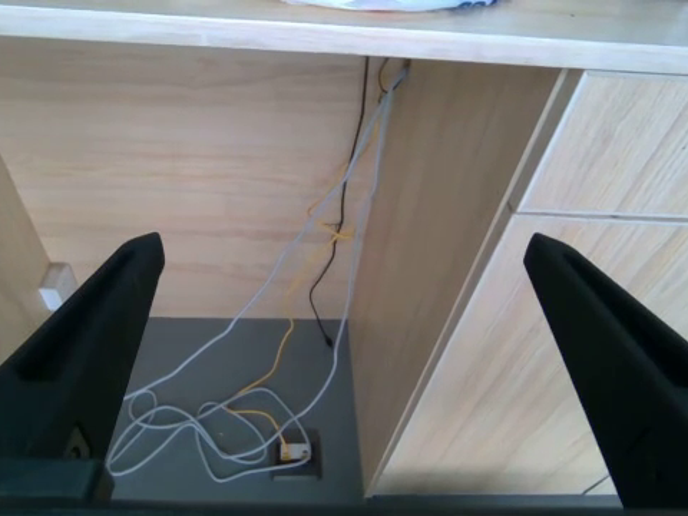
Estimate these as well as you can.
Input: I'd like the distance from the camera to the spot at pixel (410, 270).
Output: About 714 mm.
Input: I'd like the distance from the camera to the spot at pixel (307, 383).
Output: About 1182 mm.
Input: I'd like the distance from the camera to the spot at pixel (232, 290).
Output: About 1210 mm.
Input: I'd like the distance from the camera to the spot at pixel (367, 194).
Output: About 1001 mm.
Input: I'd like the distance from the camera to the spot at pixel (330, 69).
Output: About 822 mm.
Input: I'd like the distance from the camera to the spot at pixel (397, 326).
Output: About 773 mm.
